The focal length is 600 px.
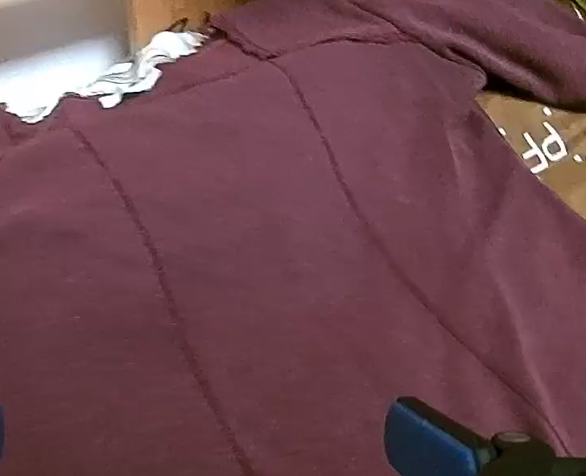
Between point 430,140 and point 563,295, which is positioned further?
point 430,140

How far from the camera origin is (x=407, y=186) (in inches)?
13.48

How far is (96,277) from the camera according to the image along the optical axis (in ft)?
0.92

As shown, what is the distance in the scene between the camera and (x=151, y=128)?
1.129 ft

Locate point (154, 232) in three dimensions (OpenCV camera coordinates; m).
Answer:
(-0.071, -0.003, 0.303)

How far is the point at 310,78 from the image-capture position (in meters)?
0.37

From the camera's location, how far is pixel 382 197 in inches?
13.48

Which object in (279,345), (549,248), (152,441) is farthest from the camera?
(549,248)

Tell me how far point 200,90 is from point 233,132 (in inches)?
1.62

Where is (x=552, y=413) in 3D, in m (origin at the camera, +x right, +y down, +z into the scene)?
(0.121, 0.077, 0.245)

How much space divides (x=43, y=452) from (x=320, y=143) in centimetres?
23.1

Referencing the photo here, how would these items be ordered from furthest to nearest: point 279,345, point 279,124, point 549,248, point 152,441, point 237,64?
point 237,64 > point 279,124 > point 549,248 > point 279,345 > point 152,441

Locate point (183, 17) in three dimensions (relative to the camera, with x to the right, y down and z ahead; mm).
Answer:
(-98, -209, 530)

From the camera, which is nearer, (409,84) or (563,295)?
(563,295)

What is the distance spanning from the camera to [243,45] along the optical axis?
0.45 m

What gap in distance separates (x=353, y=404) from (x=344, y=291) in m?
0.07

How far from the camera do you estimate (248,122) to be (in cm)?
35.4

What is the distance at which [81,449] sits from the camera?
22.1cm

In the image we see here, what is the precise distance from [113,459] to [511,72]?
0.34 m

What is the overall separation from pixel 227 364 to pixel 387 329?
0.08 metres

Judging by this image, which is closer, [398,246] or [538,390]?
[538,390]

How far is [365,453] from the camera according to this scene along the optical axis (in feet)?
0.76

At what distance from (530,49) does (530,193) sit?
0.11 m
